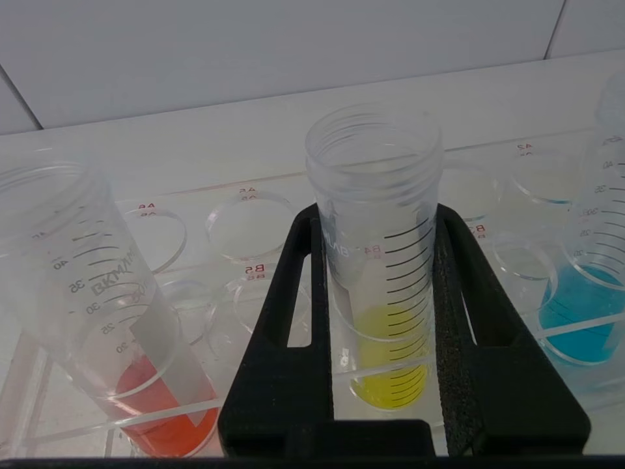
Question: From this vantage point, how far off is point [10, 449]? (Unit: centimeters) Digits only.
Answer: 18.2

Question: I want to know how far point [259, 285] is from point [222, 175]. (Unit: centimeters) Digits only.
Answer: 9.1

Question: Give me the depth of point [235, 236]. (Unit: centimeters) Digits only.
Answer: 24.3

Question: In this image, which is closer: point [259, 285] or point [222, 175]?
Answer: point [259, 285]

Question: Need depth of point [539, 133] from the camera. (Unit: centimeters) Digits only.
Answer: 27.3

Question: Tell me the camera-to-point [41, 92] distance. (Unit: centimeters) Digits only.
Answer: 30.2

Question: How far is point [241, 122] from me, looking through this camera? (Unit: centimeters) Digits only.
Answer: 30.5

